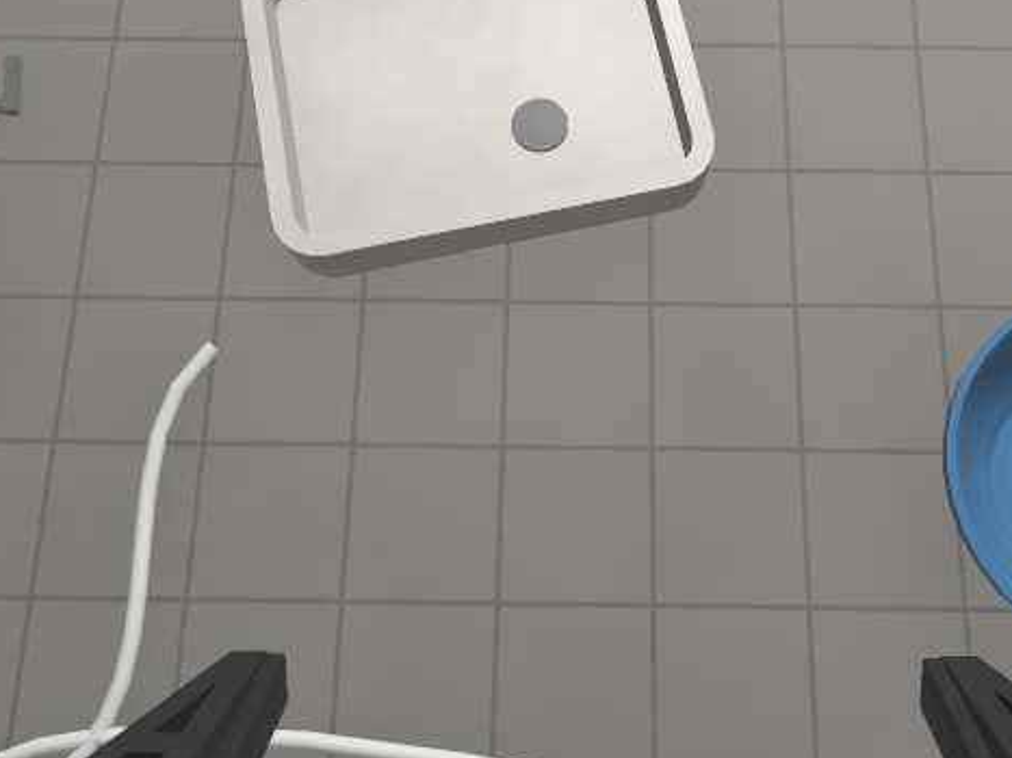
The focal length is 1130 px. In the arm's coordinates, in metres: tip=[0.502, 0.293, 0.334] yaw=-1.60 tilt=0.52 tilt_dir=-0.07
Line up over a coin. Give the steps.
Coin: at (540, 124)
Spot straight below the gripper: (586, 628)
Error right in the image ≈ -0.017 m
Error up in the image ≈ 0.176 m
Image right, in the arm's axes = (cos(yaw), sin(yaw)) = (cos(-1.60), sin(-1.60)) = (-0.029, -1.000)
Image up, in the arm's axes = (-sin(yaw), cos(yaw)) = (1.000, -0.029)
Move = error right × image right + error up × image up = -0.017 × (-0.029, -1.000) + 0.176 × (1.000, -0.029) = (0.176, 0.012) m
New position = tip + move = (0.502, 0.293) + (0.176, 0.012) = (0.678, 0.305) m
Distance to move = √(0.176² + 0.012²) = 0.176 m
Lined up before moving (within 0.02 m)? 0.176 ≥ 0.02, so no
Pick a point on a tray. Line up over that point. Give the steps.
Tray: at (449, 66)
Spot straight below the gripper: (586, 628)
Error right in the image ≈ -0.052 m
Error up in the image ≈ 0.201 m
Image right, in the arm's axes = (cos(yaw), sin(yaw)) = (cos(-1.60), sin(-1.60)) = (-0.029, -1.000)
Image up, in the arm's axes = (-sin(yaw), cos(yaw)) = (1.000, -0.029)
Move = error right × image right + error up × image up = -0.052 × (-0.029, -1.000) + 0.201 × (1.000, -0.029) = (0.203, 0.046) m
New position = tip + move = (0.502, 0.293) + (0.203, 0.046) = (0.705, 0.339) m
Distance to move = √(0.203² + 0.046²) = 0.208 m
Lined up before moving (within 0.02 m)? 0.208 ≥ 0.02, so no
